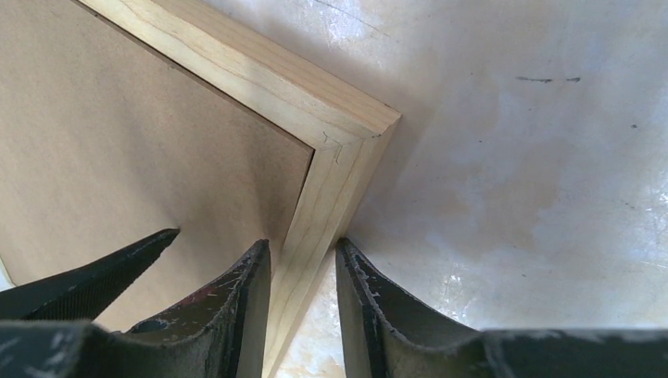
Q: Using depth, how far is the spot at pixel column 315, row 270 from the spot at pixel column 325, row 14? Tell me briefly.
A: Somewhere around 0.088 meters.
Q: is the spot at pixel column 369, row 358 nearer to camera compared to the spot at pixel column 315, row 270
(yes/no)
A: Yes
Q: Distance of the spot at pixel column 369, row 358 relative to the spot at pixel column 286, row 188? Tell me briefly.
A: approx 0.070 meters
Q: Please compare the spot at pixel column 475, row 75 and the spot at pixel column 286, row 188 and say which is nearer to the camera. Reply in plain English.
A: The spot at pixel column 475, row 75, by the look of it.
